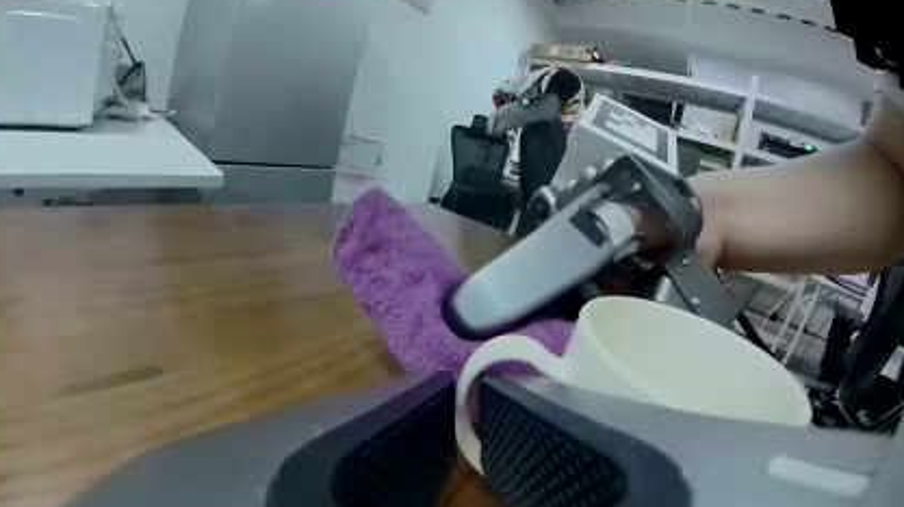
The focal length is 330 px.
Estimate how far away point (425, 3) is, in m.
1.79
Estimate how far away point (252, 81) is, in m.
0.87
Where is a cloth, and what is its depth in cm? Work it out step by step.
Position in the image: (402, 278)
Edge pixels: (367, 313), (449, 256)
Span in pixels = √((449 − 367)² + (313 − 256)²) = 100 px
Actual span ≈ 4.5 cm
Depth = focal length × actual span ÷ span in pixels = 330 × 4.5 ÷ 100 = 14.8 cm
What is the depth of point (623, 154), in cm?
16.8
